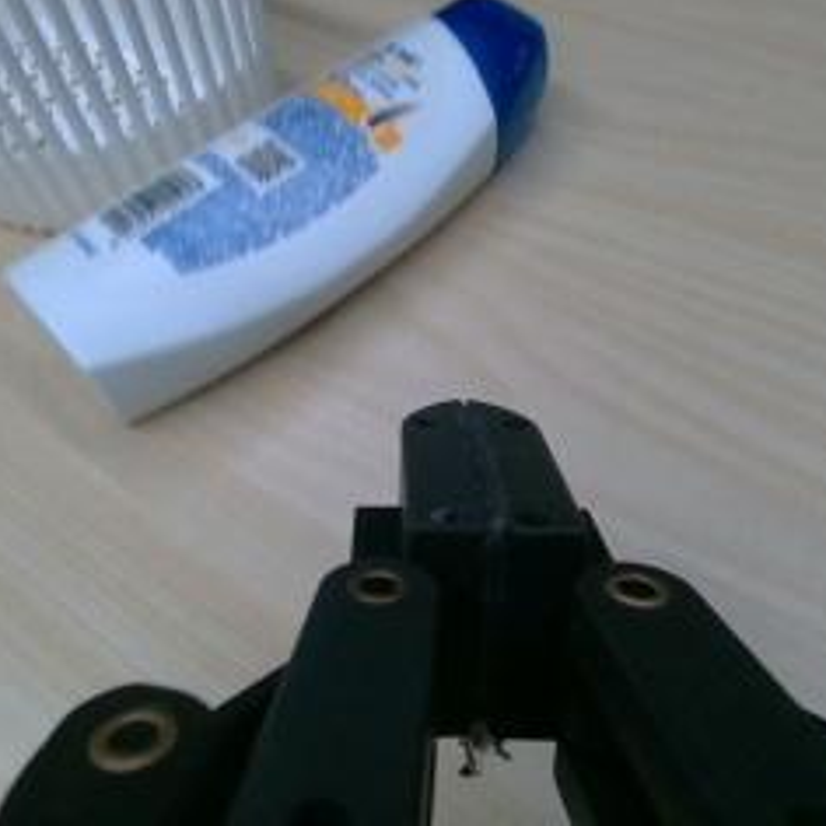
**Question:** Would a rightward swipe starting at the blue cap @ (505, 43), as seen by the camera, head toward the bottle @ (180, 281)?
**Answer:** no

**Question:** If a sheet slid horizontally across the camera's lens and covered the blue cap @ (505, 43) before the bottle @ (180, 281), which side did it come in from, right or left?
**Answer:** right

**Question:** Using the usual image convention with the origin at the top-left corner, which has a greater row index: the blue cap @ (505, 43) or the bottle @ (180, 281)?
**Answer:** the bottle

**Question:** Trimming the image from the bottom edge upward, which of the bottle @ (180, 281) or the blue cap @ (505, 43) stays visible longer?
**Answer:** the blue cap

